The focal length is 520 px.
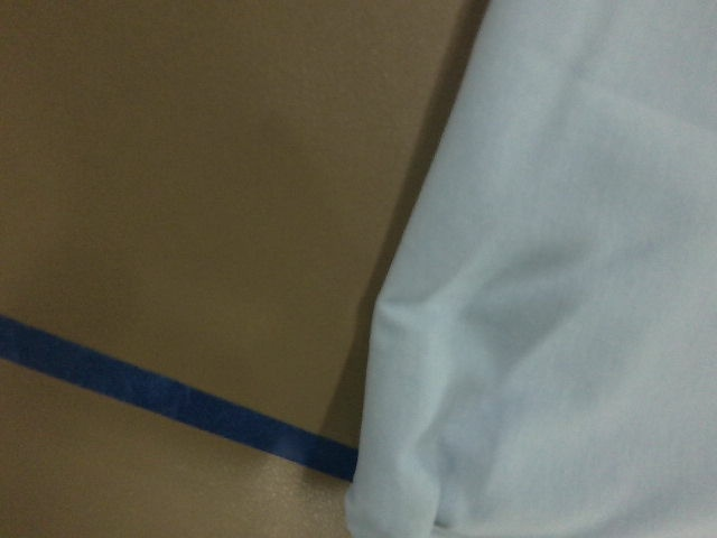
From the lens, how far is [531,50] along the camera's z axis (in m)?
0.129

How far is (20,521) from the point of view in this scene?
0.458ft

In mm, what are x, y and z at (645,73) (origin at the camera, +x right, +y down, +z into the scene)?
(75, -52, 136)

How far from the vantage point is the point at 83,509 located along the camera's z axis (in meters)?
0.142

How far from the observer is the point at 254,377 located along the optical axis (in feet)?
0.461

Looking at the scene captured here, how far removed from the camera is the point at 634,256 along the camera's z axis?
0.150 m

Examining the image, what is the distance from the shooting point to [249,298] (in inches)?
5.28

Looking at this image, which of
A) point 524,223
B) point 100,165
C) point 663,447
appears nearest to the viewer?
point 100,165

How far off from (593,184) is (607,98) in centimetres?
2.2

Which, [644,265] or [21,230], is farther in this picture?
[644,265]

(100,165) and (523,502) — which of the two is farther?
(523,502)

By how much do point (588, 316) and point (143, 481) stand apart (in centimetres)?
13.4

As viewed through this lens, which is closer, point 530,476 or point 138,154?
point 138,154

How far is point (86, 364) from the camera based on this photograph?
0.132 m

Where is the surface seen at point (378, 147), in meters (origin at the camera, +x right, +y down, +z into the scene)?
(0.005, -0.031, 0.129)

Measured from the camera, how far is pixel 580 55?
0.132 meters

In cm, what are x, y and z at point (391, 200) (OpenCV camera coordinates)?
(0.8, -1.8, 13.4)

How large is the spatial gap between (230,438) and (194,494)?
0.020 metres

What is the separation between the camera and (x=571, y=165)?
139 mm

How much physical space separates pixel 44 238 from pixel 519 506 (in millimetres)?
149

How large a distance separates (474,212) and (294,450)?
0.083 metres

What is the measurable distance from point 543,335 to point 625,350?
0.027 m

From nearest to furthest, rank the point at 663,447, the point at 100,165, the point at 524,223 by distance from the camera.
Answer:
1. the point at 100,165
2. the point at 524,223
3. the point at 663,447
